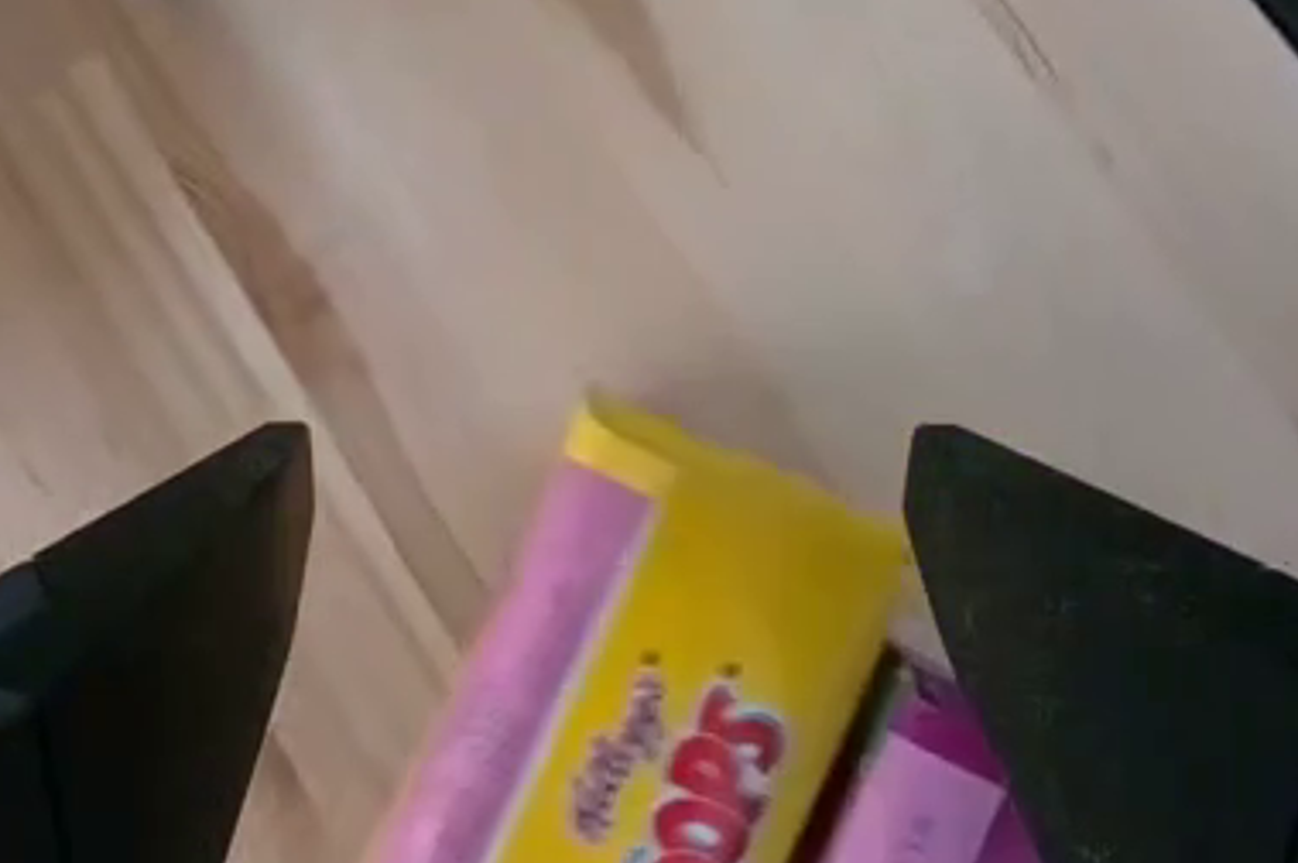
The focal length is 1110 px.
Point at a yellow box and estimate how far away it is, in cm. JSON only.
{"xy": [662, 659], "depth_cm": 11.8}
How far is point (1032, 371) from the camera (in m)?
0.243
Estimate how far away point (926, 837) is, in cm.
11.3
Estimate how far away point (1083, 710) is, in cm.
7.9
